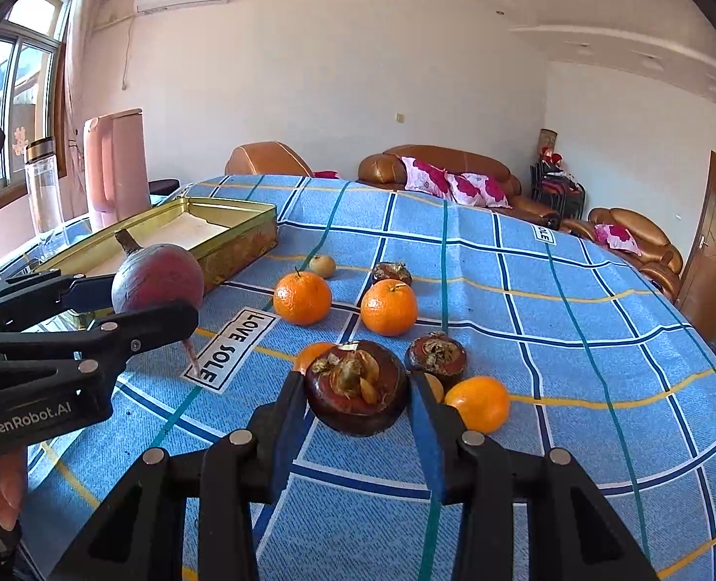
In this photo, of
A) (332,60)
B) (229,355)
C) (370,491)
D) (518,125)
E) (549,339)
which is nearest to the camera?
(370,491)

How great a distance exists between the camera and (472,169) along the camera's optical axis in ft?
9.26

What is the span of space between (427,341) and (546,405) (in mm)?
106

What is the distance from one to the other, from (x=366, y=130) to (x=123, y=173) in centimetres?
256.8

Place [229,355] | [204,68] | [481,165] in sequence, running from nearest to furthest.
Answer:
[229,355], [204,68], [481,165]

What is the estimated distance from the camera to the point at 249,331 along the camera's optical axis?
0.23 meters

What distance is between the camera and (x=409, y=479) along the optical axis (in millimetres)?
134

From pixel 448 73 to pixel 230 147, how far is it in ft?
7.69

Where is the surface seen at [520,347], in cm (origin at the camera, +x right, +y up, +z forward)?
(14.4, -5.0, 23.6)

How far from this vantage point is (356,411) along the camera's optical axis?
100 millimetres

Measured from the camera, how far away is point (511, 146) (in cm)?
326.4

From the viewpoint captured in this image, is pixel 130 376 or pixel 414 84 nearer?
pixel 130 376

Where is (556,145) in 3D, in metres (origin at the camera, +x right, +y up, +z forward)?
(2.825, 2.099, 3.264)

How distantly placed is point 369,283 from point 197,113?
2480mm

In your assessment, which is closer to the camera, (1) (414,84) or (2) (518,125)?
(1) (414,84)

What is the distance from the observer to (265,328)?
235 millimetres

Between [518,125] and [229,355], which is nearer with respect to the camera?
[229,355]

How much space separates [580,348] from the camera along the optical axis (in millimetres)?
231

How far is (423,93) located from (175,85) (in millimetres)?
2320

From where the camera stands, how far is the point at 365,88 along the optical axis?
2.33 meters

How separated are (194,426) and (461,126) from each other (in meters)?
3.56

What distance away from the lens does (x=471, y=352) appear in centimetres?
22.2

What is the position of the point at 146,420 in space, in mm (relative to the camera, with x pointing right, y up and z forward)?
(-130, -79, 139)
